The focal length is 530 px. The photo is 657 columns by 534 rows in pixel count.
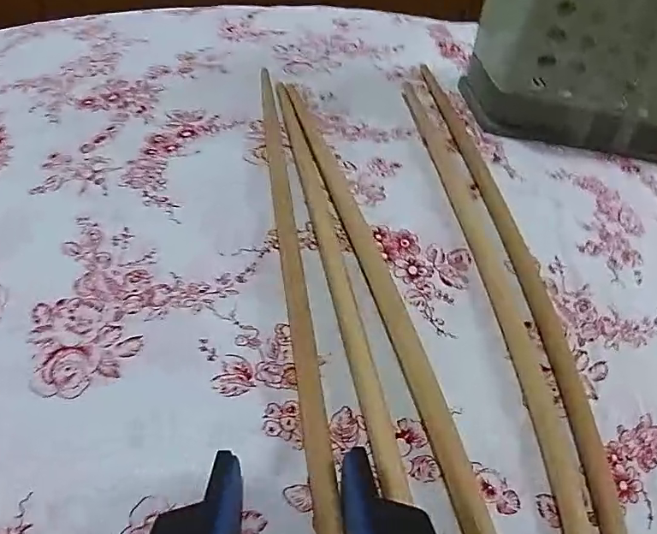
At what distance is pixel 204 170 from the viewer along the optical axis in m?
0.20

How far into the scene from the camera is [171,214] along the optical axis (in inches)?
7.26

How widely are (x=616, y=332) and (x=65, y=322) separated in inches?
7.41

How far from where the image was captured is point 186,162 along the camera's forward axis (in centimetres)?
20.6

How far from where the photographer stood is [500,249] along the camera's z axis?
193 millimetres

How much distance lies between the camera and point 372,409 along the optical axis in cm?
14.0

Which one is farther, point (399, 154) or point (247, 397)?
point (399, 154)

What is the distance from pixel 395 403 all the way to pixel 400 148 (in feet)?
0.41

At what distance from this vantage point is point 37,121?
0.22 m

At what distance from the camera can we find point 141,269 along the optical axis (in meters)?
0.17

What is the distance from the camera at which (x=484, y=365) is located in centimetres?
15.7

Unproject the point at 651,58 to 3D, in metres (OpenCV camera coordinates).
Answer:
(0.163, -0.110, 0.217)

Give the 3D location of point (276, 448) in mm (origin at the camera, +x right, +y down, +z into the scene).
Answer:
(-13, 47, 131)

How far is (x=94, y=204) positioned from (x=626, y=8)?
0.25 m

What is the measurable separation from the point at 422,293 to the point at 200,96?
14.5cm

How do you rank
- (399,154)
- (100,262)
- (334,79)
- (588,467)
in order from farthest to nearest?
1. (334,79)
2. (399,154)
3. (100,262)
4. (588,467)

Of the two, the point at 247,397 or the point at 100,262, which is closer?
the point at 247,397

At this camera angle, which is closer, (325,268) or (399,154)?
(325,268)

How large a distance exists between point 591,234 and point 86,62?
269 mm

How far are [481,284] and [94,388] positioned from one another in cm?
13.0

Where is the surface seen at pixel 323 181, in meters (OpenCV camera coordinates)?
(-0.002, -0.033, 0.206)

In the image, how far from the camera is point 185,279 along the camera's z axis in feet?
0.54

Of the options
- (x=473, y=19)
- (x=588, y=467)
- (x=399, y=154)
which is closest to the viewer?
(x=588, y=467)
